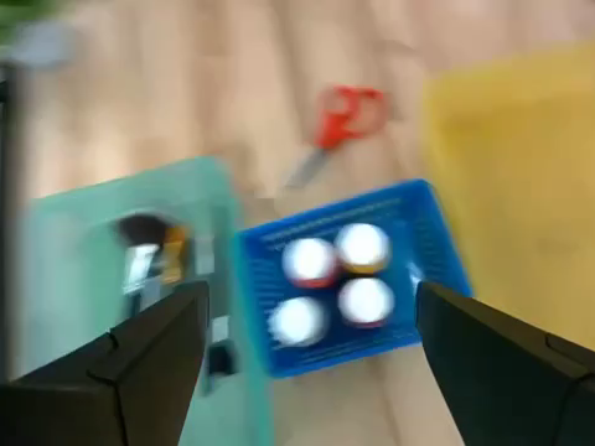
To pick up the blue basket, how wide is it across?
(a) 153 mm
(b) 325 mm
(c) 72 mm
a
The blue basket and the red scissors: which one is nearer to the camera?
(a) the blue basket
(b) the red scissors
a
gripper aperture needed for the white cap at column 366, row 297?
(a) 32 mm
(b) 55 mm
a
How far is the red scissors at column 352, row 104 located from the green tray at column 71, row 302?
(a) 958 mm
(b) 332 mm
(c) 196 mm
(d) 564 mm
b
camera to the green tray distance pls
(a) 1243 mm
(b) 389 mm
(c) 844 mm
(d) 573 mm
b
